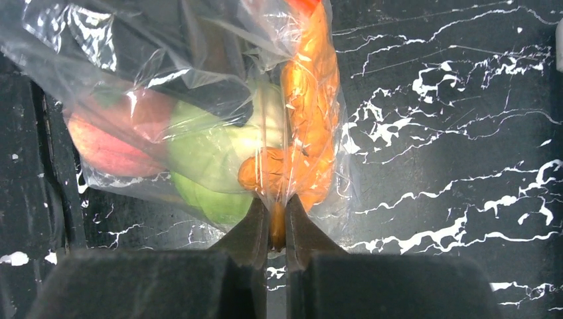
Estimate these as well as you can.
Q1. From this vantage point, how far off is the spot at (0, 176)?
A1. 25.7 centimeters

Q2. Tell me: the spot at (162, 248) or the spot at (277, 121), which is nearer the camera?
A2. the spot at (277, 121)

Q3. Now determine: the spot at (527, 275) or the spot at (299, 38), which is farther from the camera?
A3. the spot at (527, 275)

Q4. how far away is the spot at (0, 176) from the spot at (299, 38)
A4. 29.7 centimeters

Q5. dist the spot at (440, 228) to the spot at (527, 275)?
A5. 8.3 centimeters

